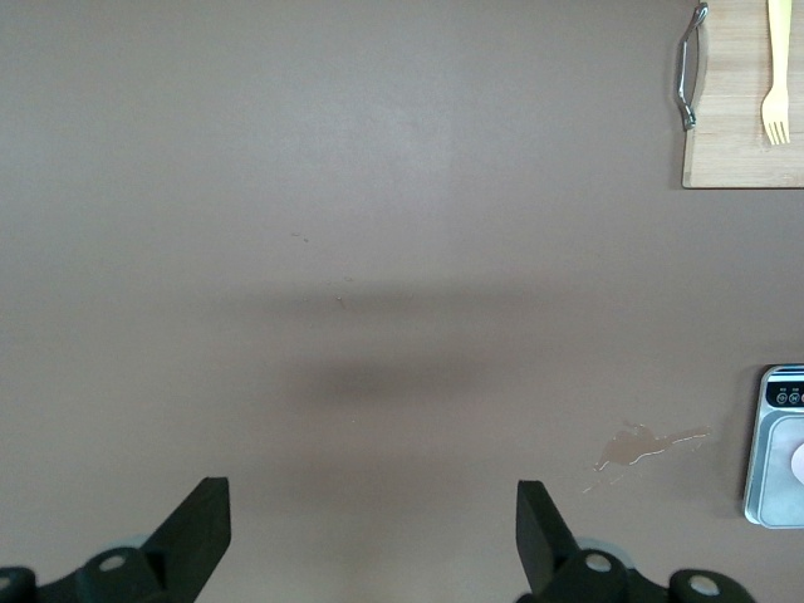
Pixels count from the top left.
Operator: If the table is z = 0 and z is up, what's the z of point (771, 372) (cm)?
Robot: Around 1.8 centimetres
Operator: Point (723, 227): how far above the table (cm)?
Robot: Around 0.0 centimetres
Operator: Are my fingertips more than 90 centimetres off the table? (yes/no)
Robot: No
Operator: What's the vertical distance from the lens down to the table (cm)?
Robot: Around 53.0 centimetres
